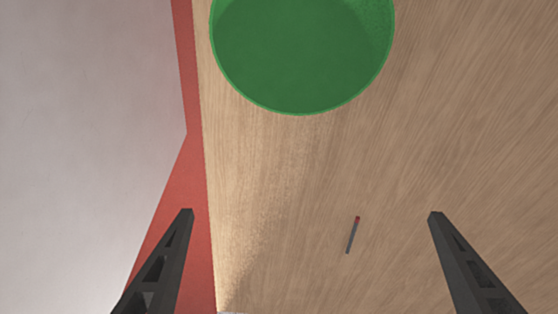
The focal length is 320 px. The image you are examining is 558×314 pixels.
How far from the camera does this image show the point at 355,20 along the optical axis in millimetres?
308

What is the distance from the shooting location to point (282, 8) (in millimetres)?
311

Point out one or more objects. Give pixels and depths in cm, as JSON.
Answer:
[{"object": "pencil", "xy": [352, 235], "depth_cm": 56.0}, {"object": "bowl", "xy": [301, 50], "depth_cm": 33.9}]

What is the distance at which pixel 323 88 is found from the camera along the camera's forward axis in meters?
0.341

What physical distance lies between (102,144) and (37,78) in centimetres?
22.2

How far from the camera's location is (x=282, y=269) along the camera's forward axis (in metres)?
0.668

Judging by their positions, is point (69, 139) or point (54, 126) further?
point (69, 139)

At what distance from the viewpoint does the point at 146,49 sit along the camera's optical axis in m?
0.852

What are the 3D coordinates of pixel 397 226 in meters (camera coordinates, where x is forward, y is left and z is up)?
(0.549, -0.202, -0.118)

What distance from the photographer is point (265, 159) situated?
45.5 cm

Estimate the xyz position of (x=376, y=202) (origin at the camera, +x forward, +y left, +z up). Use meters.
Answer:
(0.509, -0.154, -0.072)

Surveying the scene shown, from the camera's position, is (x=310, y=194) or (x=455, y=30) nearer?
(x=455, y=30)

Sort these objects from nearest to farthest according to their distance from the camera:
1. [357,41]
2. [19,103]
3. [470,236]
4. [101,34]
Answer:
[357,41]
[19,103]
[470,236]
[101,34]

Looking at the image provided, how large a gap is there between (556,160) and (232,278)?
609mm

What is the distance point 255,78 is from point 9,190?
1.252 feet

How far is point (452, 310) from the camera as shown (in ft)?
2.524

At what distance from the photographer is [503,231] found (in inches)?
21.49

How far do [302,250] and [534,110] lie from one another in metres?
0.420
